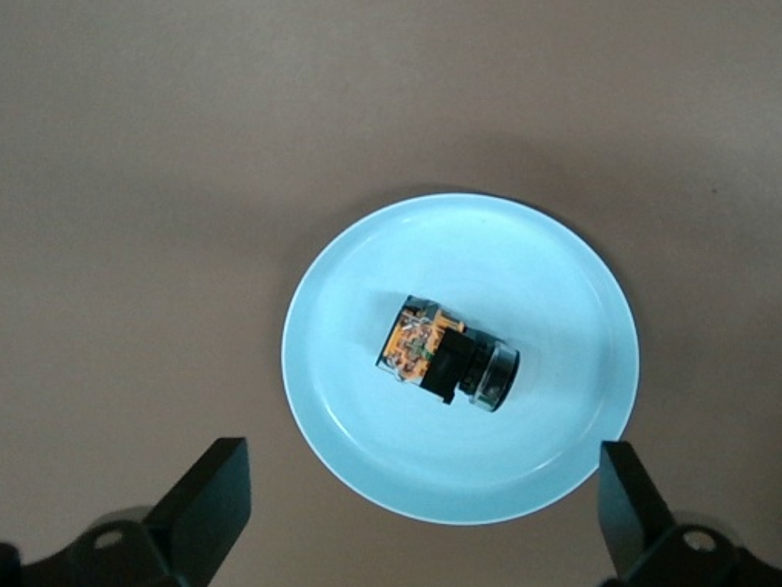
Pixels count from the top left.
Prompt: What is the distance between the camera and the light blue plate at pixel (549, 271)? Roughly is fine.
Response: Approximately 0.31 metres.

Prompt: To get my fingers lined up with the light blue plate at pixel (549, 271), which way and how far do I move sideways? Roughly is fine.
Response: Right by 0.06 metres.

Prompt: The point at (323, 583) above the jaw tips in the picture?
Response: No.

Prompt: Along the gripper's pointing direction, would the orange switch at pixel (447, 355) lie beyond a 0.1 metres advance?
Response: Yes.

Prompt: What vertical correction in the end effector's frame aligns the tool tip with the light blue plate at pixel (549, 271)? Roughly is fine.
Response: Up by 0.04 metres.

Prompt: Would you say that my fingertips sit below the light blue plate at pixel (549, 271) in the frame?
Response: Yes.

